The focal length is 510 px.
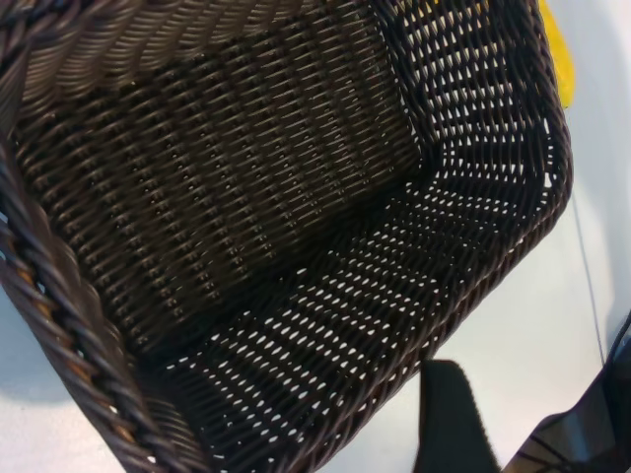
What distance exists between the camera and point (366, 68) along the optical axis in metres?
0.277

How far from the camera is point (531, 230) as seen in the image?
0.829ft

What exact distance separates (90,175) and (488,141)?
19.5 cm

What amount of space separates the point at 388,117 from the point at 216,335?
0.150 metres

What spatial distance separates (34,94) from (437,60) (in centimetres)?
19.0

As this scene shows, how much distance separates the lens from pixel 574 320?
494 mm

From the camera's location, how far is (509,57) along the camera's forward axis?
0.252m

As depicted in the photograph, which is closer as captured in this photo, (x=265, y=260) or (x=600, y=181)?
(x=265, y=260)

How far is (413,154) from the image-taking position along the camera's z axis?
29.7cm

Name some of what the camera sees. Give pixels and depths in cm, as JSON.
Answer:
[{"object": "basket", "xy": [246, 246], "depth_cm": 24.1}]

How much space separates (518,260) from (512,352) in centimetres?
20.0

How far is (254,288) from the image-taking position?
0.808 ft

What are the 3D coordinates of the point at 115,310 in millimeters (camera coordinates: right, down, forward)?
(-82, 35, 206)

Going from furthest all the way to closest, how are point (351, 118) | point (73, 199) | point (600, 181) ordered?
point (600, 181) > point (351, 118) > point (73, 199)

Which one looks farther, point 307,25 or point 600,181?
point 600,181

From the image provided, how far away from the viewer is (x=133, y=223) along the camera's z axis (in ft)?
0.684

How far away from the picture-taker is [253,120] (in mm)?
239

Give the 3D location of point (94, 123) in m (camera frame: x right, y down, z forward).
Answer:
(-0.087, -0.038, 0.196)
